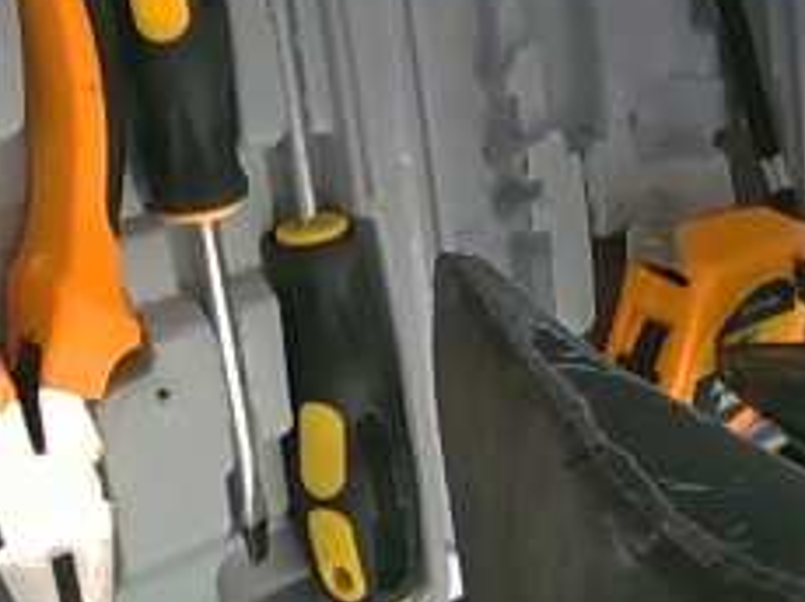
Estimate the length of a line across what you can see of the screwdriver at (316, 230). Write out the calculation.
Actual size ≈ 2.0 cm
Edge pixels: (267, 237), (368, 224)
Size in the image = √((368 - 267)² + (237 - 224)²) = 102 px
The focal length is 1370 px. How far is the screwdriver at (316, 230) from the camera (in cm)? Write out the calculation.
Depth = focal length · actual size / size in the image = 1370 · 2.0 / 102 = 26.9 cm
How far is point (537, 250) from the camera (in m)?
0.30
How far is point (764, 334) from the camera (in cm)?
31.9
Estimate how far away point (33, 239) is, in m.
0.23
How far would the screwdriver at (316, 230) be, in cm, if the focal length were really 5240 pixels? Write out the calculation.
Depth = focal length · actual size / size in the image = 5240 · 2.0 / 102 = 102.7 cm
